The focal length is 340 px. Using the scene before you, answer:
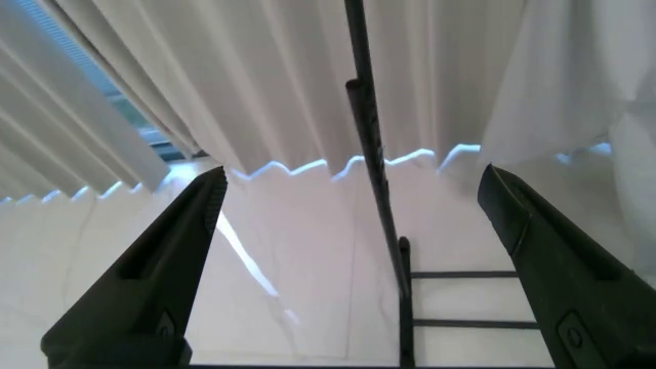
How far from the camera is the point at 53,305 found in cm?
129.4

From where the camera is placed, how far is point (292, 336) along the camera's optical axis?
100.2 centimetres

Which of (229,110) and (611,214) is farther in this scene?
(229,110)

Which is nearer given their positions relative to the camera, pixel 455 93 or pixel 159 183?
pixel 455 93

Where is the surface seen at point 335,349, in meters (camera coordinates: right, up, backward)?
(0.027, -0.466, -0.949)

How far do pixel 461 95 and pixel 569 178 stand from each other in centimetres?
45.7

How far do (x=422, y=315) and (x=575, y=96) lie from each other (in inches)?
26.48

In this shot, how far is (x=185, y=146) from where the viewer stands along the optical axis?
1541 millimetres

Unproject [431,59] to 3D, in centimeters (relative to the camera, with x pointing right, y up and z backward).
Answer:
(32.1, 38.8, -101.8)

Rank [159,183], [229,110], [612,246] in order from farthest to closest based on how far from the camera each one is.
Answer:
[159,183] > [229,110] > [612,246]

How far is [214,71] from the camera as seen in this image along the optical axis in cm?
116.3

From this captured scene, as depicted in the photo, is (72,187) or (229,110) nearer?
(229,110)

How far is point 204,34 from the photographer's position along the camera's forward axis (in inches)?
41.88

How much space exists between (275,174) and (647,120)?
1.215 meters

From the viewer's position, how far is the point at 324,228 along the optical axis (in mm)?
1231

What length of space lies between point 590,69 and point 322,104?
831mm

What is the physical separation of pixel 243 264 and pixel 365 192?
53.0 cm

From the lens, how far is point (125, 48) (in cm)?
115.4

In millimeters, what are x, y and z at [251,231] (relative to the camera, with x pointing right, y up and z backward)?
(-291, -176, -1304)

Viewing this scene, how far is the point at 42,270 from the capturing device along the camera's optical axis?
1.446m

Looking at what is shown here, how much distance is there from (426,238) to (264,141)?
2.494ft

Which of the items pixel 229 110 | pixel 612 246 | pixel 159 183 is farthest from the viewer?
pixel 159 183

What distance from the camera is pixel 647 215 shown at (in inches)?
19.73
